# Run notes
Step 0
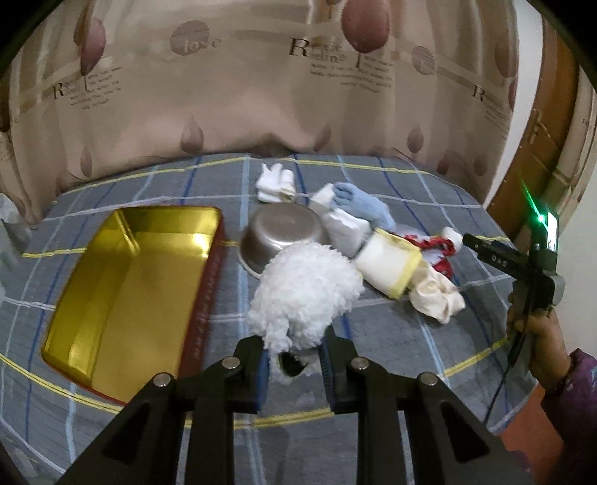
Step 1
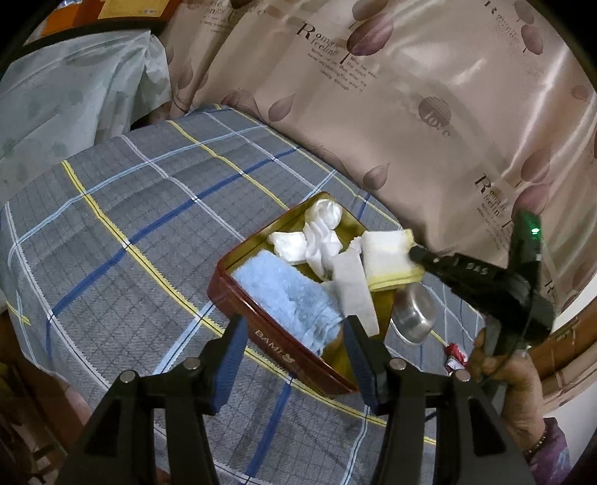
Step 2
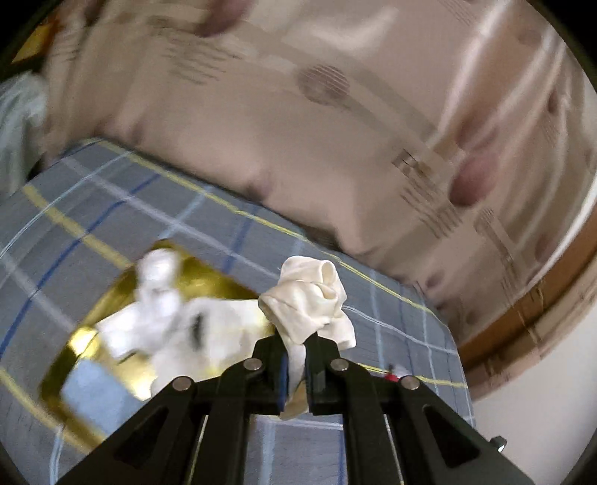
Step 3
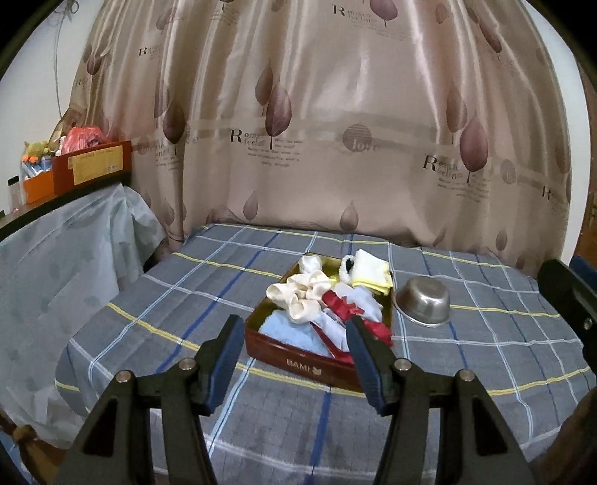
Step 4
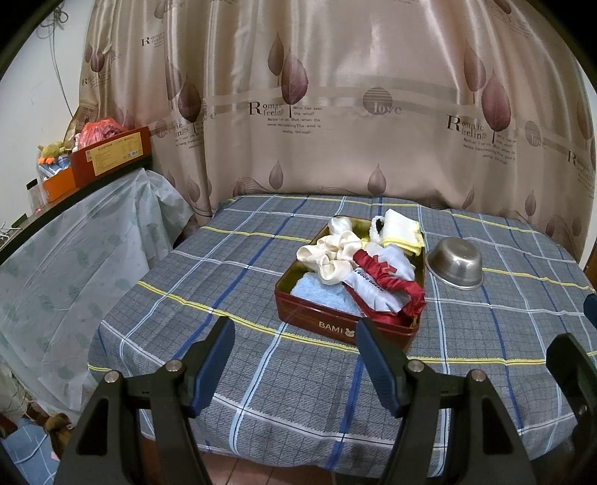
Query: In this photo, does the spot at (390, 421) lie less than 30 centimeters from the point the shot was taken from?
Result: yes
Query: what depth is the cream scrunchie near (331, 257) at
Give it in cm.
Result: 31.4
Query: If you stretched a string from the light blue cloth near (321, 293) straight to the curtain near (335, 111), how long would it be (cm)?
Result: 47.0
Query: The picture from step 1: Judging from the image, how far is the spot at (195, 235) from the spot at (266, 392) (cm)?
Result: 17.5
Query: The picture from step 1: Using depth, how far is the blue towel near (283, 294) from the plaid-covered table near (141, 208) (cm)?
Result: 18.4
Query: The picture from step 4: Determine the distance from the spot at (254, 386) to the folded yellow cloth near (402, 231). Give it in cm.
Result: 30.0
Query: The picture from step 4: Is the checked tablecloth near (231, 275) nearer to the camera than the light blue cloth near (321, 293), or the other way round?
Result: light blue cloth
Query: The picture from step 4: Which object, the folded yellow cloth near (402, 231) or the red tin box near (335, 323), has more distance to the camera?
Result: folded yellow cloth
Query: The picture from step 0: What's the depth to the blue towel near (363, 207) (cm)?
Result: 26.6
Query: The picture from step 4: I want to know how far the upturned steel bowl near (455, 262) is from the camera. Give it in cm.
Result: 30.9
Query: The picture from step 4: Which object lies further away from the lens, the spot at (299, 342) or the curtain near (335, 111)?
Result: curtain near (335, 111)
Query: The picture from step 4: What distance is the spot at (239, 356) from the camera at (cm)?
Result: 24.3
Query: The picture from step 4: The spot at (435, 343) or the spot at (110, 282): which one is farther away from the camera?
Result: spot at (110, 282)
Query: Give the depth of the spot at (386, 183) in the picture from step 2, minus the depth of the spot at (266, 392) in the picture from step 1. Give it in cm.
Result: 22.1
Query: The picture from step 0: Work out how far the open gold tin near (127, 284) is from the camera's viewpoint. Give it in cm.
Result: 22.5
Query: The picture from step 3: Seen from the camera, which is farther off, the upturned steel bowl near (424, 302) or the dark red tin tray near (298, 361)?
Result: upturned steel bowl
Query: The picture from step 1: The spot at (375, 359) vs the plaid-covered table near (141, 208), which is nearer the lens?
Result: spot at (375, 359)
